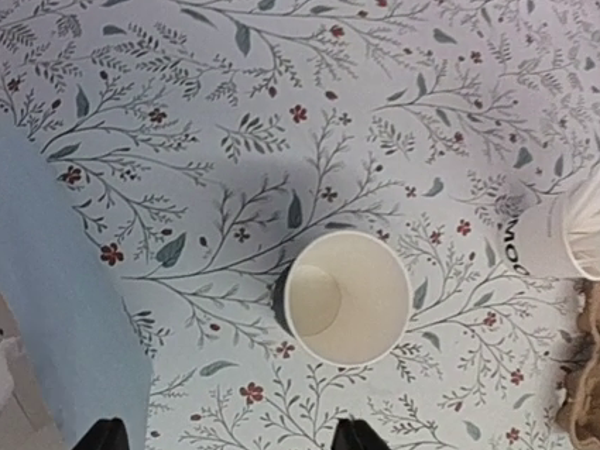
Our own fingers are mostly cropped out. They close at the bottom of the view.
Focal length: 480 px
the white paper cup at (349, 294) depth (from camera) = 14.9 inches
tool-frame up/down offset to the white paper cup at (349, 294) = down by 5.7 inches
